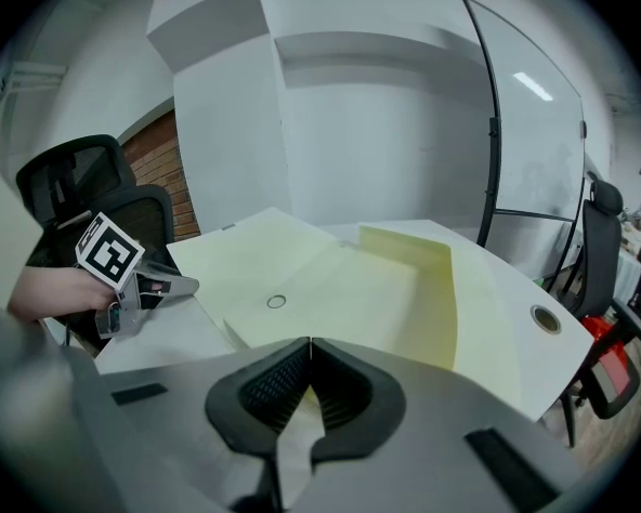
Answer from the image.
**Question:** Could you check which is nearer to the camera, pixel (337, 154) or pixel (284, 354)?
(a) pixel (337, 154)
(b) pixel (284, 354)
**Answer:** (b) pixel (284, 354)

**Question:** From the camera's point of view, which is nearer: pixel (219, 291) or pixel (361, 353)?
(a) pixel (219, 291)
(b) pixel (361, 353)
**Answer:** (b) pixel (361, 353)

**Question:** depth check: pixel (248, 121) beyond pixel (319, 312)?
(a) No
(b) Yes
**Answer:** (b) Yes

